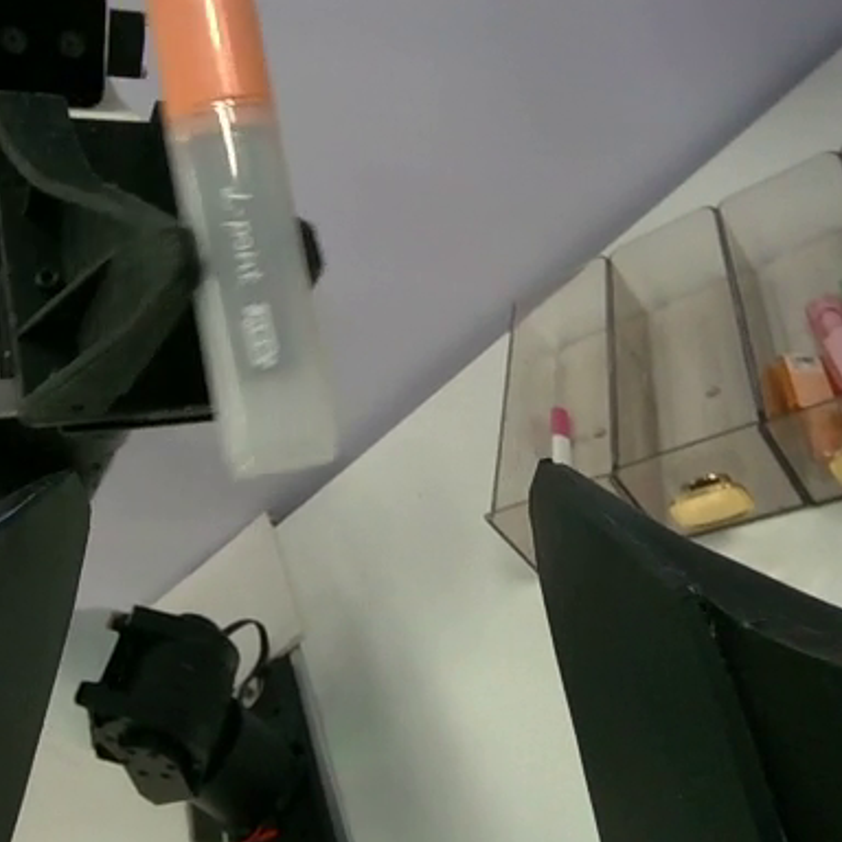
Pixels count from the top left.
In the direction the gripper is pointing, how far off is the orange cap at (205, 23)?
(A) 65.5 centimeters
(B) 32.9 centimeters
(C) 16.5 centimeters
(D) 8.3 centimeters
(D)
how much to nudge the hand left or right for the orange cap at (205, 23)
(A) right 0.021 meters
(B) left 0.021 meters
(B)
